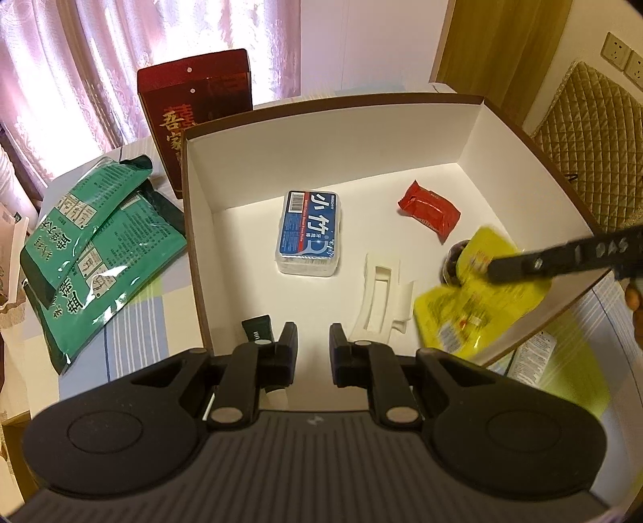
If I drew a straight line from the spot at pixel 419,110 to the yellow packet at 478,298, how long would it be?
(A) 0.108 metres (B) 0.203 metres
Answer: B
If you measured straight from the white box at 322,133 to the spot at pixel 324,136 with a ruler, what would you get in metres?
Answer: 0.005 metres
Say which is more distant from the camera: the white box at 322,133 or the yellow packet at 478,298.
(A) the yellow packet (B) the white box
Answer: B
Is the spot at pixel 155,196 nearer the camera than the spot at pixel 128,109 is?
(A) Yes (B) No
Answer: A
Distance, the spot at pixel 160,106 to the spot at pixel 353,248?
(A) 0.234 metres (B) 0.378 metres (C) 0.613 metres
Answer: A
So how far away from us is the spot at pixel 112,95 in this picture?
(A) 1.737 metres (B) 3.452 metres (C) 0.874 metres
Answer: C
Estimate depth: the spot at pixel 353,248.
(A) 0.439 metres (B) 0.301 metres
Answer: B
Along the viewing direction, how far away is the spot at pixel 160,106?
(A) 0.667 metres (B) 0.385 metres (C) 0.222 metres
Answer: C
